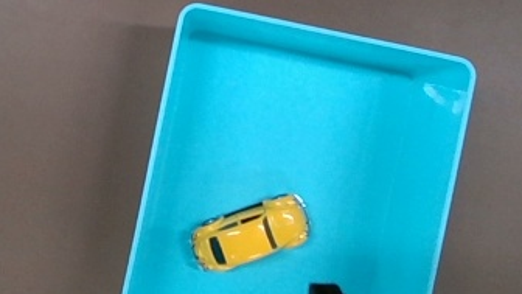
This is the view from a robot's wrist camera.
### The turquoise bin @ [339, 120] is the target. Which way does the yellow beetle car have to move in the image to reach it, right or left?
Right

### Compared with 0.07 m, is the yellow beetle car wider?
No

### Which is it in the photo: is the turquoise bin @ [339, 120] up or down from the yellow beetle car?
Up

